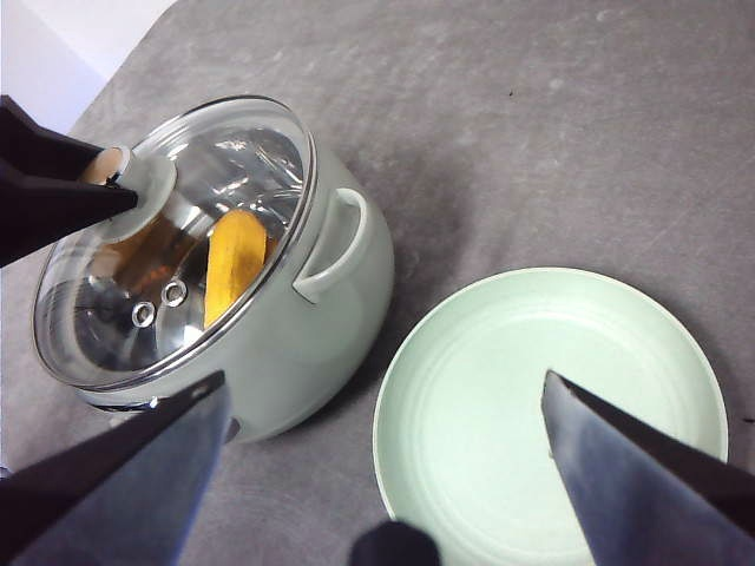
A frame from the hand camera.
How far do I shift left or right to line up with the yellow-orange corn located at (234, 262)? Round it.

Left by 12cm.

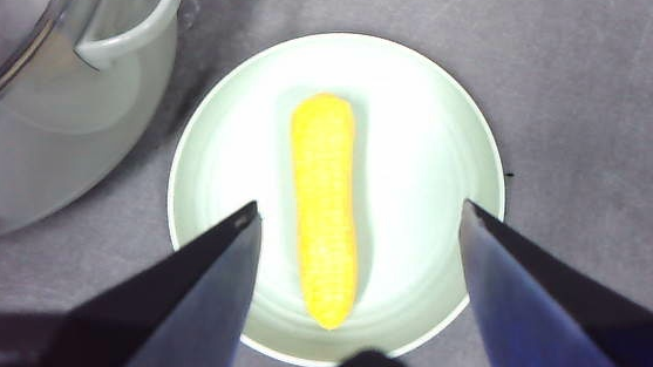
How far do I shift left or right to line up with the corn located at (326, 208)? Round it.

Left by 2cm.

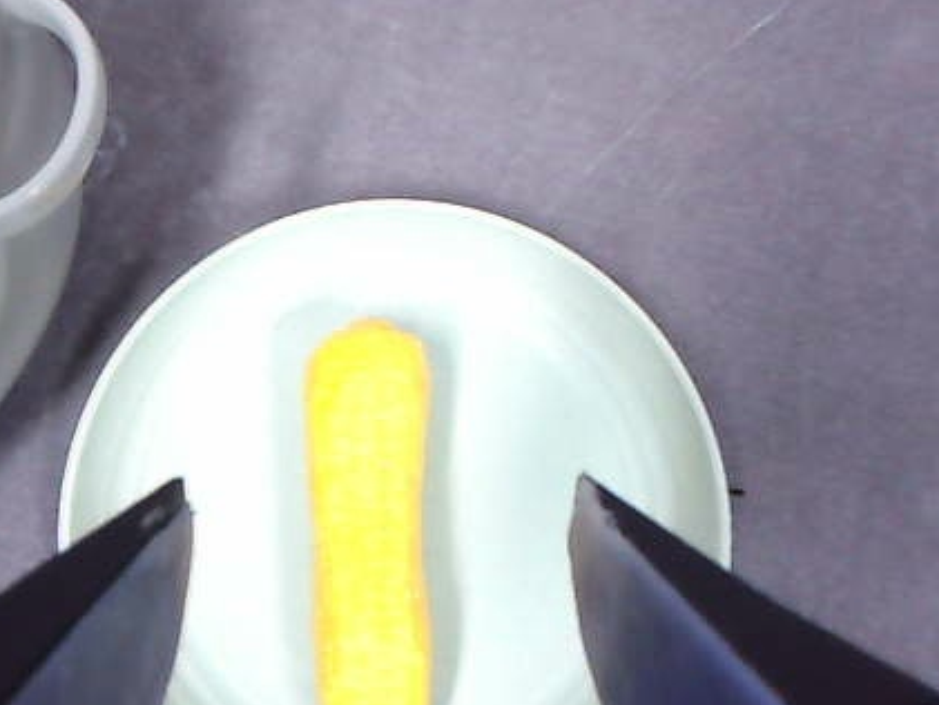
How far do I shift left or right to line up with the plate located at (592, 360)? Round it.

Right by 7cm.

